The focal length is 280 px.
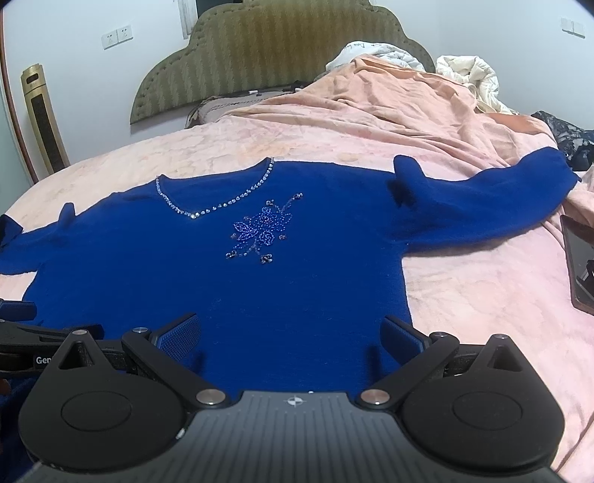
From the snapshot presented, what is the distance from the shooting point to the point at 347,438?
0.043 meters

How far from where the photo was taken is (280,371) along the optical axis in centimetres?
15.9

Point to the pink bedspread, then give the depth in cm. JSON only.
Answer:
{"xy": [485, 291], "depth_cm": 19.1}

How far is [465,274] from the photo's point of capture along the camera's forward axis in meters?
0.207

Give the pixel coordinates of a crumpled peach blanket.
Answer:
(391, 107)

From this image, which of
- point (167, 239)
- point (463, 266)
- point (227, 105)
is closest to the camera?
point (463, 266)

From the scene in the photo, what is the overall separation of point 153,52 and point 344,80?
112.0 cm

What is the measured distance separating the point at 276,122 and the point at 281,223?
1.276ft

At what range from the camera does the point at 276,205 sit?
0.320m

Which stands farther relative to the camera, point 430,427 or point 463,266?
point 463,266

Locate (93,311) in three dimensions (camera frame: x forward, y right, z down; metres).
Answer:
(0.204, -0.189, 0.064)

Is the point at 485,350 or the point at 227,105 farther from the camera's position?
the point at 227,105

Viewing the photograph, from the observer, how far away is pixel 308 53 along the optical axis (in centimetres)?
137.7

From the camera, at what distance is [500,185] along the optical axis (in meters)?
0.289

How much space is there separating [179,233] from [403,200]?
244mm

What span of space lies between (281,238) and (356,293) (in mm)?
96

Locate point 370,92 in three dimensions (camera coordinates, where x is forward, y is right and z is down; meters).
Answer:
(0.615, 0.185, -0.374)

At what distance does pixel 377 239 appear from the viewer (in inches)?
9.69

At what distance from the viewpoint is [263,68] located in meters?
1.344
